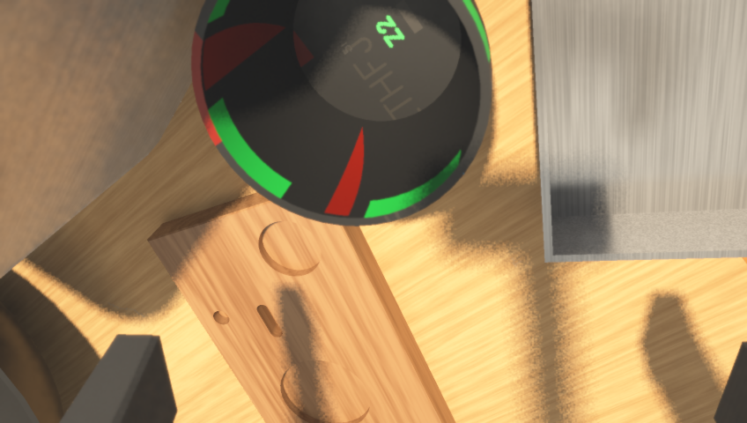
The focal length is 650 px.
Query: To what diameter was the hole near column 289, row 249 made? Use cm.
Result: 2.1 centimetres
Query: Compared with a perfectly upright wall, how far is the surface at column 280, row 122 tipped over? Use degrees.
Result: 11°
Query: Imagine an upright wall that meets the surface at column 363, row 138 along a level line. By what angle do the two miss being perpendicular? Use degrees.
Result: 73°
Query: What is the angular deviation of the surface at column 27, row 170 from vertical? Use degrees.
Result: 0°
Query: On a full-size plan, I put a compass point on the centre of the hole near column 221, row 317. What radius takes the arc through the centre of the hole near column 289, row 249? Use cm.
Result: 4.1 centimetres
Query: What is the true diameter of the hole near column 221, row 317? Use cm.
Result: 0.6 centimetres
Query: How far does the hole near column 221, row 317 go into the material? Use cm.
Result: 0.4 centimetres
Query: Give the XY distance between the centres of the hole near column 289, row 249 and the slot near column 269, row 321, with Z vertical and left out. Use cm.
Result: 3.2 centimetres
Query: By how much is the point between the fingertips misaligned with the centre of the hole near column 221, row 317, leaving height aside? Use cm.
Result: 9.9 centimetres
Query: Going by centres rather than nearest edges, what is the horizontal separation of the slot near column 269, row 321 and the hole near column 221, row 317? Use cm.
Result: 1.8 centimetres
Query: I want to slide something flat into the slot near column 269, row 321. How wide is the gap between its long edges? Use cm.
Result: 0.5 centimetres
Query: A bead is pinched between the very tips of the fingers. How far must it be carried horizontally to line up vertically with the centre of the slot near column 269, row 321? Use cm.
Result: 8.4 centimetres
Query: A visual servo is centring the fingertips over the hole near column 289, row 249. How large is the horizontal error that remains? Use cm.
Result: 6.0 centimetres
